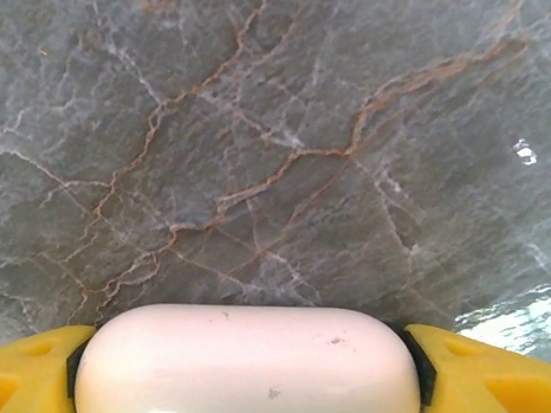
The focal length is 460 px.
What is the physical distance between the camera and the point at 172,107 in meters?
0.072

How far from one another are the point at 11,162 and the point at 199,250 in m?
0.036

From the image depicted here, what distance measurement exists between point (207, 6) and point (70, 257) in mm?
51

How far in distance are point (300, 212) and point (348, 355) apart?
0.081 feet

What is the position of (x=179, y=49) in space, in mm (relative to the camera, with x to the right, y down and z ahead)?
(-15, -24, 68)

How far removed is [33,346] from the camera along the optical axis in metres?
0.079

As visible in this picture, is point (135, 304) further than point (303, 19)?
Yes

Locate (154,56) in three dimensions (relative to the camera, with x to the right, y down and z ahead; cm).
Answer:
(-1.9, -2.3, 6.9)

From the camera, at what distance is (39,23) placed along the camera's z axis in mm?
66

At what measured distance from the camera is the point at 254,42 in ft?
0.224

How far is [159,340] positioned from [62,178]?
0.032 metres

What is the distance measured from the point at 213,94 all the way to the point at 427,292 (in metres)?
0.055

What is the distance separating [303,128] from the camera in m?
0.075

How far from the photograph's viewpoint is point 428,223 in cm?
8.4

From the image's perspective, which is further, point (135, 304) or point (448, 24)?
point (135, 304)

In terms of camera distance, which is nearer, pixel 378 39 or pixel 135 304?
pixel 378 39

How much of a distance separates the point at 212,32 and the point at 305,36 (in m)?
0.014

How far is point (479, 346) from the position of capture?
0.083m

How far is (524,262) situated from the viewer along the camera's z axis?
88 millimetres

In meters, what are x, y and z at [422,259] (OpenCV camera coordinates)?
(0.027, 0.010, 0.087)

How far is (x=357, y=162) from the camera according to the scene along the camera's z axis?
0.256 feet
